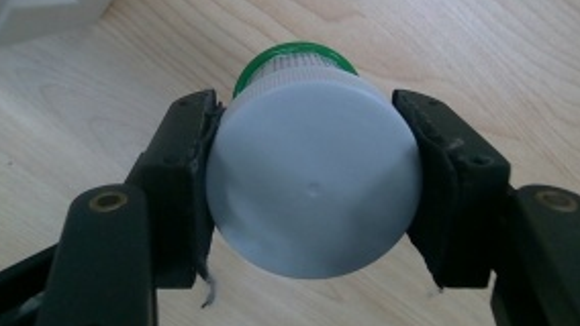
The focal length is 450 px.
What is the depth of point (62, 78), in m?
0.23
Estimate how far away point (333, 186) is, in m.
0.08
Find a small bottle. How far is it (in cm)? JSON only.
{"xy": [313, 168], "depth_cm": 8.1}
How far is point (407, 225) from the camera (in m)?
0.08
